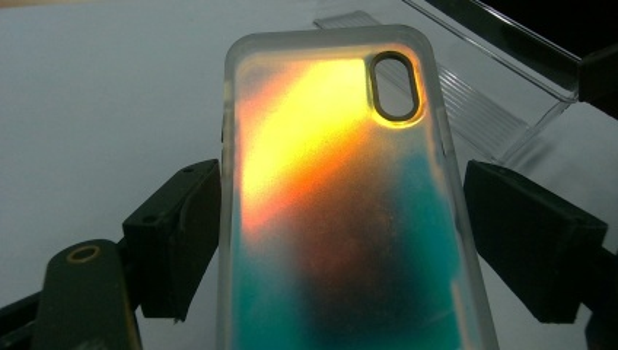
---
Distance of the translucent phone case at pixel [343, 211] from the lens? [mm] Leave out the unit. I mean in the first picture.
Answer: 84
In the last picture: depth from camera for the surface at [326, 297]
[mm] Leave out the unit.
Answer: 78
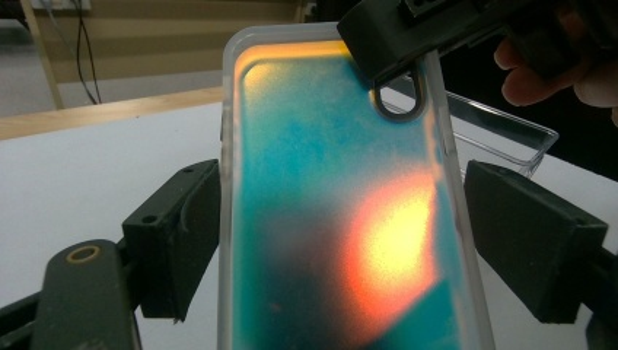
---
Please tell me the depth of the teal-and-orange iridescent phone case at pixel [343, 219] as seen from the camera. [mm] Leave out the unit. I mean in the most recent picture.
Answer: 85
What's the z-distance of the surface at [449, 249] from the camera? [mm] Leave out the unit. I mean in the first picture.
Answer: 80
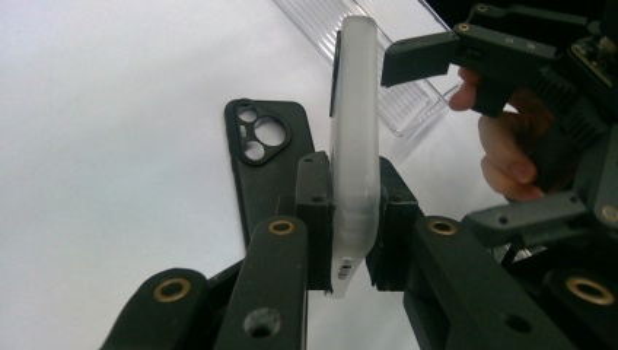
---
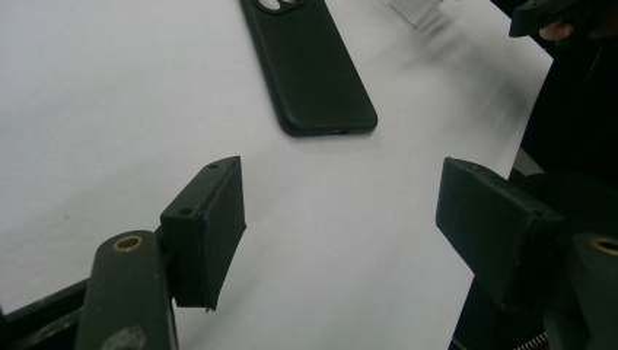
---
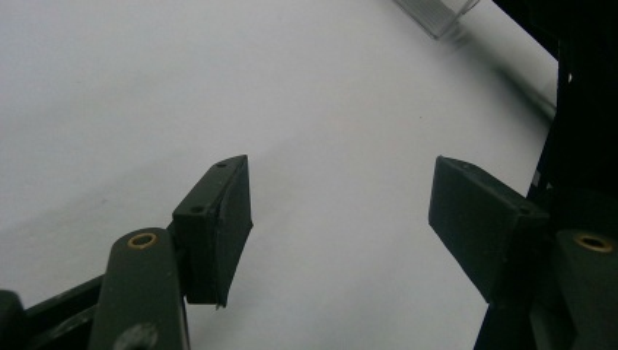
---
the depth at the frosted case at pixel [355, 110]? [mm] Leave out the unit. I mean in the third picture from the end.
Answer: 92
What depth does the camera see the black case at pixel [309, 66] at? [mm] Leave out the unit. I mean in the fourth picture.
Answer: 227
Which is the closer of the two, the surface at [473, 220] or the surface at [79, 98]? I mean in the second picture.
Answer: surface at [473, 220]
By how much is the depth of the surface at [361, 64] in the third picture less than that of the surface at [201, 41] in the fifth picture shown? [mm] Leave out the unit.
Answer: 103
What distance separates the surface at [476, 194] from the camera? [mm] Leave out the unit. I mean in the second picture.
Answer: 91
